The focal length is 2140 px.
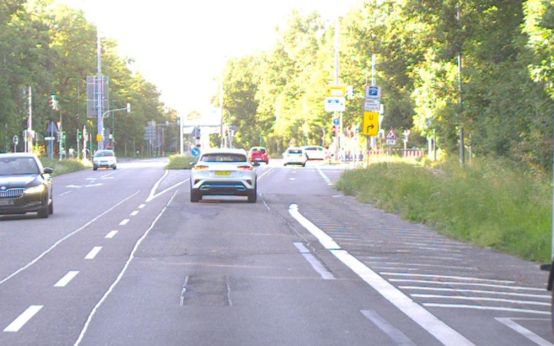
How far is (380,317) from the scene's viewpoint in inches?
764

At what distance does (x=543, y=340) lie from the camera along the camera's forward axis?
686 inches

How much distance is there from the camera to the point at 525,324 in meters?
18.8

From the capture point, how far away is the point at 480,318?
773 inches

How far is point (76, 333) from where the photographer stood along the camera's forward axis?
17494 millimetres

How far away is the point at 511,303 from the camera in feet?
70.7

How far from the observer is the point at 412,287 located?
23.7 meters

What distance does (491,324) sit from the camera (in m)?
19.0

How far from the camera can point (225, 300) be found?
21498 millimetres
